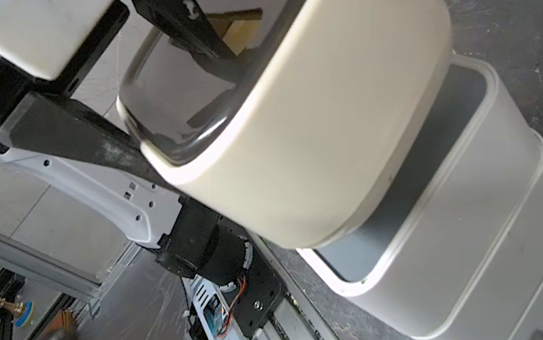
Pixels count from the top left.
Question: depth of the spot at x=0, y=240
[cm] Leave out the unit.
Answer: 81.4

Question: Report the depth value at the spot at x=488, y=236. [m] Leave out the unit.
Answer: 0.227

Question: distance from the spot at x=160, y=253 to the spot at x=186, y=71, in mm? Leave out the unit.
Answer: 372

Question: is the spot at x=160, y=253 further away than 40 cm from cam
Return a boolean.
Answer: True

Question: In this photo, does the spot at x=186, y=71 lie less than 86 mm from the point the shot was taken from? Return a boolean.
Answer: False

